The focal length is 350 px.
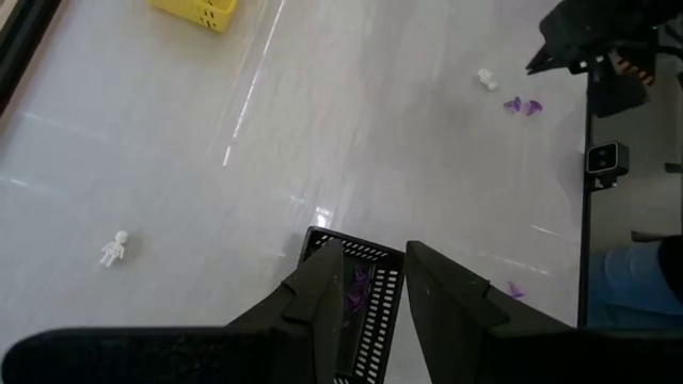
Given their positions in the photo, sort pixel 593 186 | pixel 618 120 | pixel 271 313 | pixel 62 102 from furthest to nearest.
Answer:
pixel 618 120, pixel 593 186, pixel 62 102, pixel 271 313

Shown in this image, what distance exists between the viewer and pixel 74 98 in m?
0.35

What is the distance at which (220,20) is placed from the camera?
37.6 cm

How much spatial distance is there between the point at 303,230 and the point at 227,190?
9.5 centimetres

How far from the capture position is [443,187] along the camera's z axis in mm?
460

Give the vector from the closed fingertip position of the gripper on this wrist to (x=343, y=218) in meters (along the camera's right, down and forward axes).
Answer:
(-0.012, 0.008, 0.302)

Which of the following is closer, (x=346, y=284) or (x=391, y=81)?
(x=346, y=284)

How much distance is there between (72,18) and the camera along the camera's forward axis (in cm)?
36.2

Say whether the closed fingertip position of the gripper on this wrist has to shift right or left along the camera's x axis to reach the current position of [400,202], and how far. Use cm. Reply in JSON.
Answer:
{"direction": "right", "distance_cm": 6.1}

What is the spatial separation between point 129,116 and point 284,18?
219mm

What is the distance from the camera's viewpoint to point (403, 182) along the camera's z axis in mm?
444

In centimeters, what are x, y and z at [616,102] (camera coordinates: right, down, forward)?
(28.9, -9.9, 36.4)

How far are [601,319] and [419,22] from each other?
51.2 cm

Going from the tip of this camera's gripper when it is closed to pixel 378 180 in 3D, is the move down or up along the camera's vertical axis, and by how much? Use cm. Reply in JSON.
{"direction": "up", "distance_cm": 3.8}

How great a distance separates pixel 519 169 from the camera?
19.83 inches

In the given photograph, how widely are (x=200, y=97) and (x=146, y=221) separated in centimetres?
14.7

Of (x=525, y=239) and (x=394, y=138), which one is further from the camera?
(x=525, y=239)

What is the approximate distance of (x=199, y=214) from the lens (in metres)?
0.36

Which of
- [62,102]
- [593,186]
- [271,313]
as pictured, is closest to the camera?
[271,313]

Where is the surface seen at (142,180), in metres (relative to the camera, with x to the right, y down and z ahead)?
(-0.209, -0.015, 0.355)

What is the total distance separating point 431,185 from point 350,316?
19.6 cm

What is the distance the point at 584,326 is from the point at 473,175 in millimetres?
271

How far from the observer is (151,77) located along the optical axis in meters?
0.38

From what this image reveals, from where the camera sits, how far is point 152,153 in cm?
36.2

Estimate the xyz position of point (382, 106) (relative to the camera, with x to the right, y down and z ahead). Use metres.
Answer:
(0.050, -0.118, 0.454)

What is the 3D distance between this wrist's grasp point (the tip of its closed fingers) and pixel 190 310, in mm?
305

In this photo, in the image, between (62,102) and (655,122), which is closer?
(62,102)
